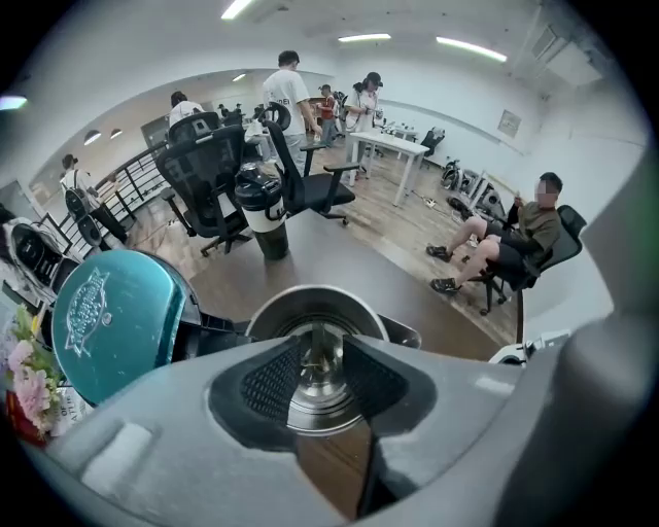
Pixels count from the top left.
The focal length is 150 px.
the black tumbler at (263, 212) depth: 26.8 cm
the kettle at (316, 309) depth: 13.4 cm
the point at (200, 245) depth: 144.7 cm
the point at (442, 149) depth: 297.0 cm
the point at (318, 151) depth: 329.5 cm
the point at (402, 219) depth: 177.0 cm
